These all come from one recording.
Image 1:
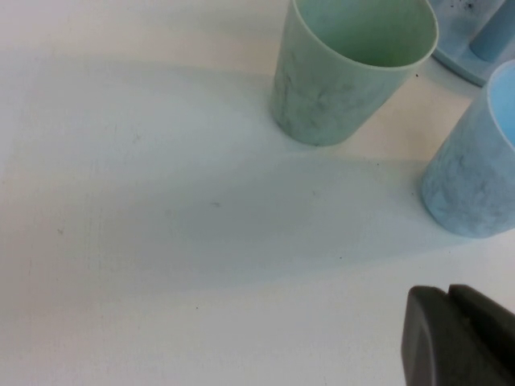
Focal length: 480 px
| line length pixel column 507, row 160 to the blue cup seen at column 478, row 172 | 21 mm. |
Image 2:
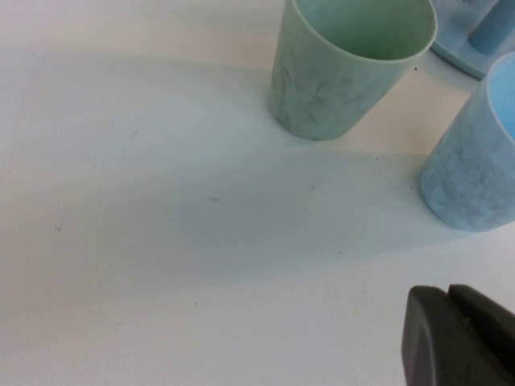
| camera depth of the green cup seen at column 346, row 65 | 238 mm. |
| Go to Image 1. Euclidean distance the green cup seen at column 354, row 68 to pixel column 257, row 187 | 93 mm. |
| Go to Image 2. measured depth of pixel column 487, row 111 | 237 mm. |
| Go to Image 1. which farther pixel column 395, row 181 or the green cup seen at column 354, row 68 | Pixel column 395, row 181. |
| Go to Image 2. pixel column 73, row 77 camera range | 307 mm. |
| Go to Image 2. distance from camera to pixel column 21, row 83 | 298 mm. |
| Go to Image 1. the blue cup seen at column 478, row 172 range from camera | 253 mm. |
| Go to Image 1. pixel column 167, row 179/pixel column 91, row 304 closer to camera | Pixel column 91, row 304. |
